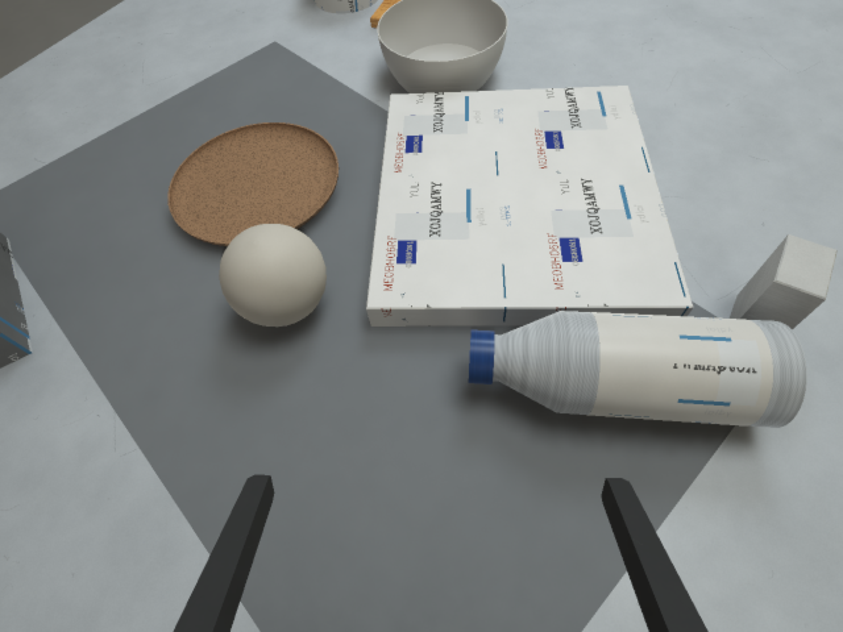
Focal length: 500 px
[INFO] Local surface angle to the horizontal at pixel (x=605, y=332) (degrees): 8
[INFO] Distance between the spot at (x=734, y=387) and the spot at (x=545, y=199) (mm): 170
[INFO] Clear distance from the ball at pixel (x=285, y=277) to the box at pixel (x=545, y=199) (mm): 27
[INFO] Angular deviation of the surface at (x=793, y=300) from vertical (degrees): 0
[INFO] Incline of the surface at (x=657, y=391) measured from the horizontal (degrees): 53
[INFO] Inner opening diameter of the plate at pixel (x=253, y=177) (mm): 133
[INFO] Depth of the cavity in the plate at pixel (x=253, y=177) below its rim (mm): 8
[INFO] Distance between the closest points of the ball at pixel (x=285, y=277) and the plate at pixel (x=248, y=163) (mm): 25
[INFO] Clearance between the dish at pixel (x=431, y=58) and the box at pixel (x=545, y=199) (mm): 10
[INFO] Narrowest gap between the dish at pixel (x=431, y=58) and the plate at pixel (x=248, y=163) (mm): 88
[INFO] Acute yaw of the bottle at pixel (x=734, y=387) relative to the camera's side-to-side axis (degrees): 6
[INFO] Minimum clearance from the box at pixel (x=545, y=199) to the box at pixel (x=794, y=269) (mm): 25
